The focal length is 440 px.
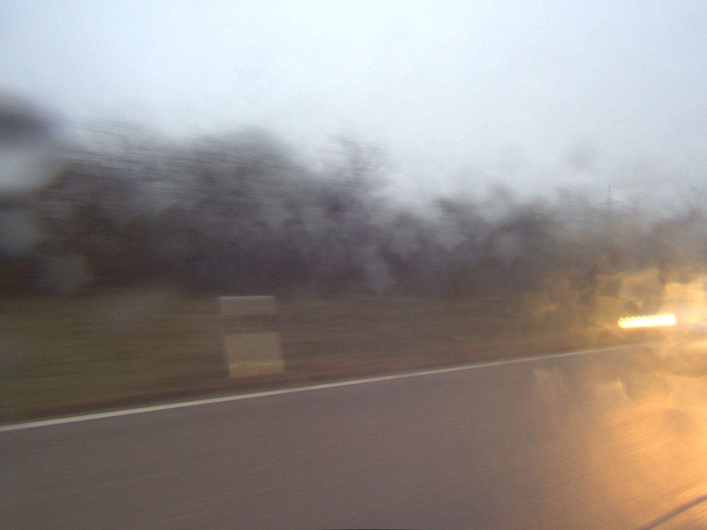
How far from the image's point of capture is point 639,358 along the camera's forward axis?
23.4 feet

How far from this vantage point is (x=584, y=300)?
1405cm

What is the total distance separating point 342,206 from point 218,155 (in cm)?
371

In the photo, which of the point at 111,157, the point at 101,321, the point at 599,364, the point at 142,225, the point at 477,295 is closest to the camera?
the point at 599,364

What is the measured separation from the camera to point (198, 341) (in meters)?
7.66

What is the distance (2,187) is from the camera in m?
8.45

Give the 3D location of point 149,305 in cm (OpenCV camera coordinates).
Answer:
(-377, 72, 822)

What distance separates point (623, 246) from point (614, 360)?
11262 mm

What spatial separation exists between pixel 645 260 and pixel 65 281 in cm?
1932

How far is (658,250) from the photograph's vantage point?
17992 millimetres

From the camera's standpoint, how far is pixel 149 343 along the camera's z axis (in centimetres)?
725

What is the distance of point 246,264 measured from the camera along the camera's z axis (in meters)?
9.84

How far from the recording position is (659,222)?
2006 cm

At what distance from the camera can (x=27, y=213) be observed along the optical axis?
27.6 feet

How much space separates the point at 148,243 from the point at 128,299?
134 cm

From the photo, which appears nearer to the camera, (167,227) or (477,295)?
(167,227)

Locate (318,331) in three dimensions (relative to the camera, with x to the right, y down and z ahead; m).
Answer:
(-0.69, 1.28, 8.76)

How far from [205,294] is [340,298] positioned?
293cm

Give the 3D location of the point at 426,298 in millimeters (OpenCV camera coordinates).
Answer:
(1904, 835, 11241)

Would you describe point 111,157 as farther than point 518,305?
No

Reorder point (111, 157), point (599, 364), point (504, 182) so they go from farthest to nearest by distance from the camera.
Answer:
1. point (504, 182)
2. point (111, 157)
3. point (599, 364)

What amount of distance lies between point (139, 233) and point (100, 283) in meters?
1.28
